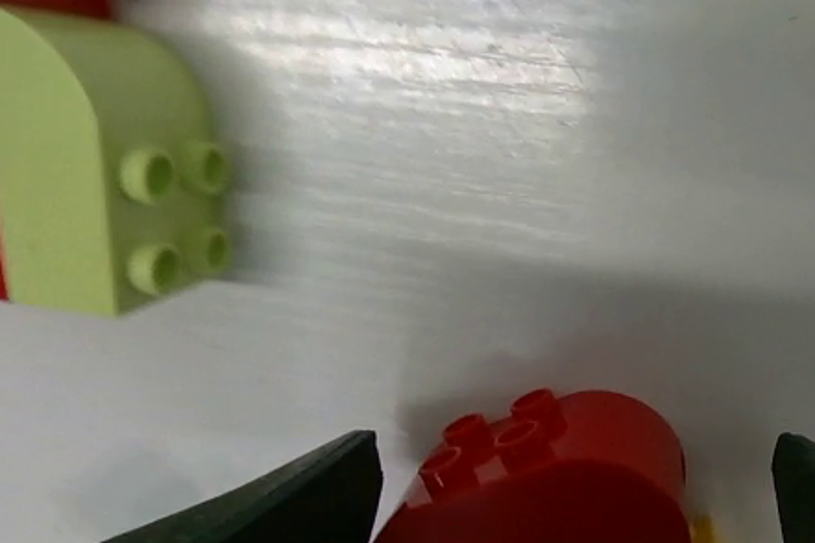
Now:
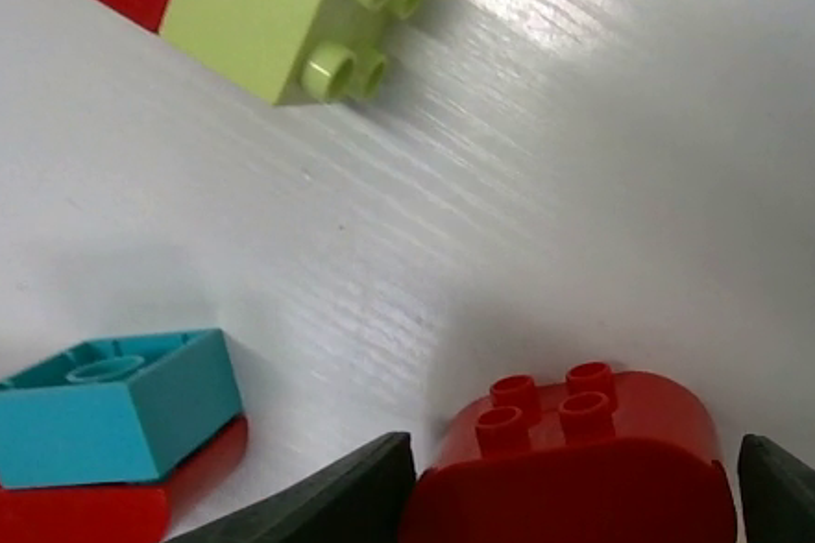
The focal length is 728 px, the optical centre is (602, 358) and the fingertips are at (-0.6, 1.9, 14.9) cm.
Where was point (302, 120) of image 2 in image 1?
[189, 309]
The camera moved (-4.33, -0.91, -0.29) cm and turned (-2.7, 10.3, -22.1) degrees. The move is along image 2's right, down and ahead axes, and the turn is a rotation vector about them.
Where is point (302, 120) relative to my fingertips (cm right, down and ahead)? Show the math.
Same point in image 1: (189, 309)
Lens distortion: small
Without the rotation = (189, 309) rotated by (2.7, -10.3, 22.1) degrees = (58, 66)
Shift in x = 58 − 302 = -244 px
Pixels from centre = 58 − 602 = -544 px
Depth = (focal length × move right − pixels from centre × move ahead) ÷ shift = (728 × (-4.33) − (-544) × (-0.29)) ÷ (-244) = (-3152.24 − 157.76) ÷ (-244) = -3310 ÷ (-244) = 13.6 cm
Right of the camera = (x − centre x) × depth ÷ focal length = (302 − 602) × 13.6 ÷ 728 = -5.6 cm
Down from the camera = (y − centre y) × depth ÷ focal length = (120 − 358) × 13.6 ÷ 728 = -4.4 cm
Offset = (right, down, depth) − fingertips = (-5.6, -4.4, 13.6) − (-0.6, 1.9, 14.9) = (-5.0, -6.3, -1.3) cm
Between the fingers? no
